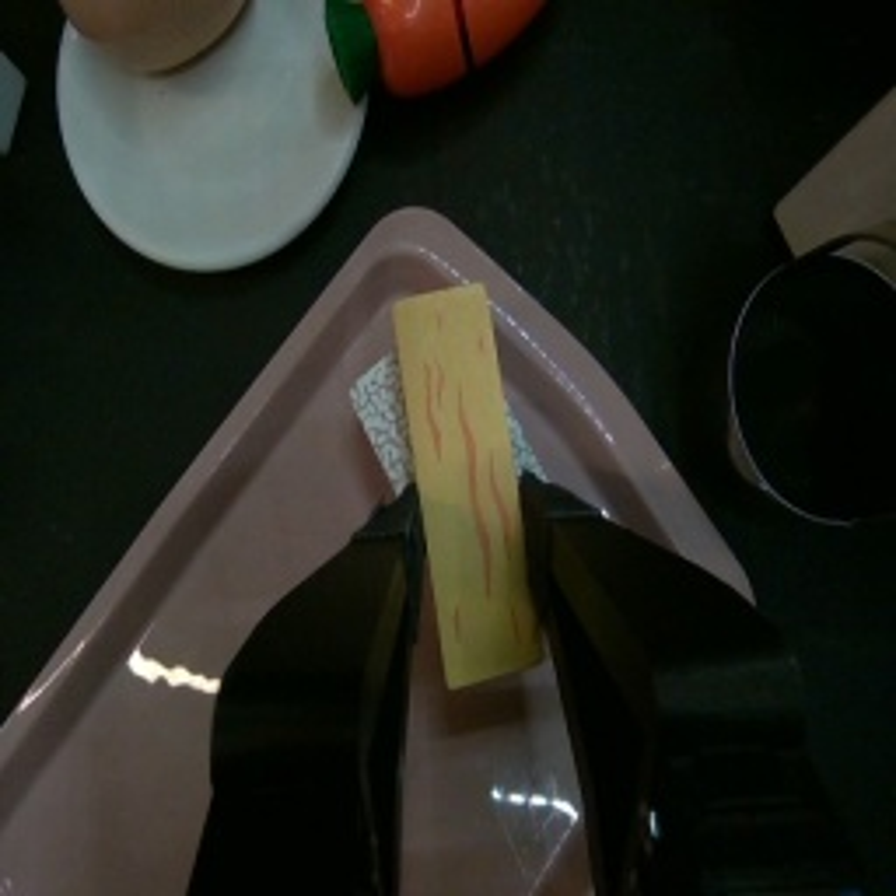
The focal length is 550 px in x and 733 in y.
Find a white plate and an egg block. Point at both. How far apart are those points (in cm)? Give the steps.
White plate: pixel (197, 159), depth ≈ 18.0 cm
Egg block: pixel (460, 456), depth ≈ 13.8 cm
Difference in the image plane ≈ 11.3 cm
Depth difference = 18.0 - 13.8 = 4.2 cm
Straight-line distance = √(difference in the image plane² + depth difference²) = √(11.3² + 4.2²) = 12.1 cm
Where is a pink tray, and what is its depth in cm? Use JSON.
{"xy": [211, 526], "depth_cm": 16.9}
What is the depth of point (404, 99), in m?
0.19
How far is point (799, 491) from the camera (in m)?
0.17
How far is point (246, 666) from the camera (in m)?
0.08
